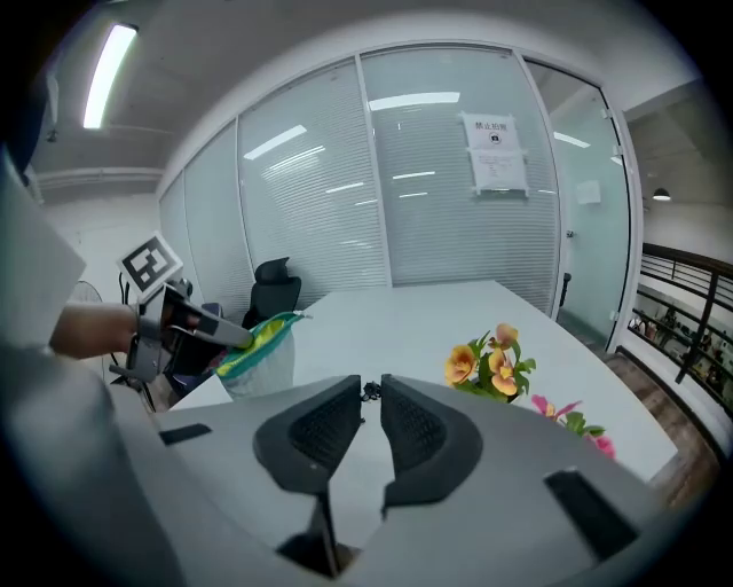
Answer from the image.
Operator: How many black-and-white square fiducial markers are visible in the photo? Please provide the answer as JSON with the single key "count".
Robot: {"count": 1}
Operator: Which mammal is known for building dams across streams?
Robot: The beaver
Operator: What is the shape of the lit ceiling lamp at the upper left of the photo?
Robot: A long, narrow rectangle
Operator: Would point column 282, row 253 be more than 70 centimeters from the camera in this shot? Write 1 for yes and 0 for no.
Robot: 1
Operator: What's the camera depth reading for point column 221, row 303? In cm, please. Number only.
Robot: 151.8
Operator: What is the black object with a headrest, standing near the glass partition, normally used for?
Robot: Sitting on
